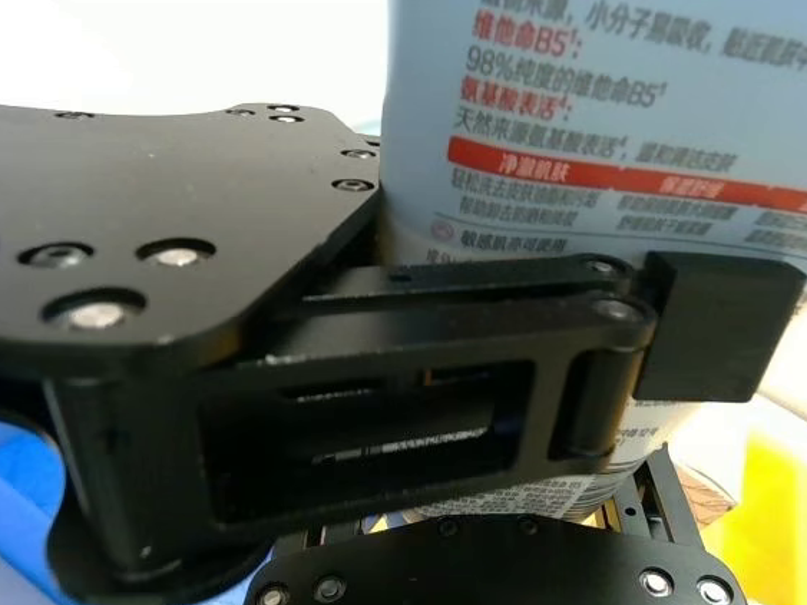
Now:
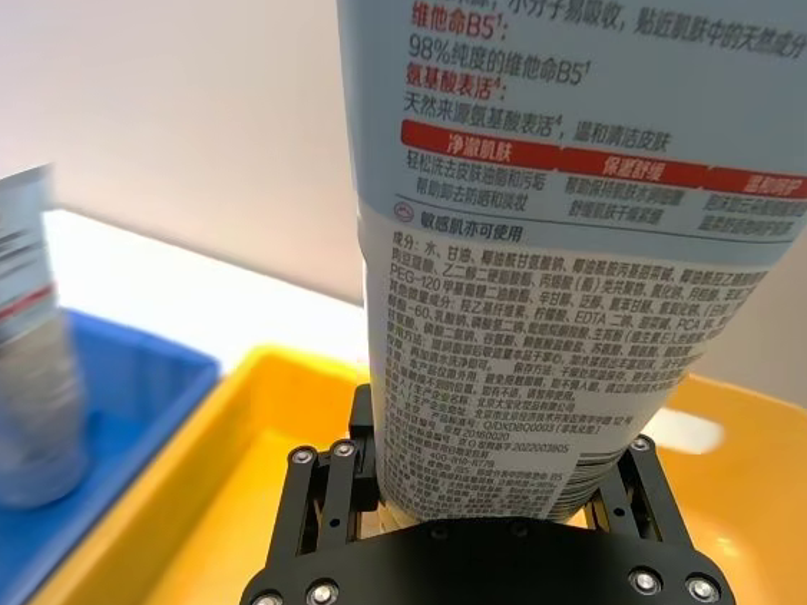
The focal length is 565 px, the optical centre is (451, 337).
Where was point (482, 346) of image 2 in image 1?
moved
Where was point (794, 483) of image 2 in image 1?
out of view
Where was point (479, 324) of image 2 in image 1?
moved
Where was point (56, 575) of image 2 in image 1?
hidden
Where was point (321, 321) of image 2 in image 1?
hidden
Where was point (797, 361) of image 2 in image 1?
out of view
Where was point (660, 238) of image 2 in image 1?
moved
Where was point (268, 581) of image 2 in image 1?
on the gripper
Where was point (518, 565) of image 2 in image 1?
on the gripper
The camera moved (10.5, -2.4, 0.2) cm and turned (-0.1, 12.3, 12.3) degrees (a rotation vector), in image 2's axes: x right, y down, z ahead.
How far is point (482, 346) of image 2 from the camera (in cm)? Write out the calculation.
Match in image 1: it moved, so can't triangulate
Depth ≈ 8.9 cm
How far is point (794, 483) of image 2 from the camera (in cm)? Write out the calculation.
Match in image 1: out of view, so can't triangulate
Depth ≈ 33.5 cm
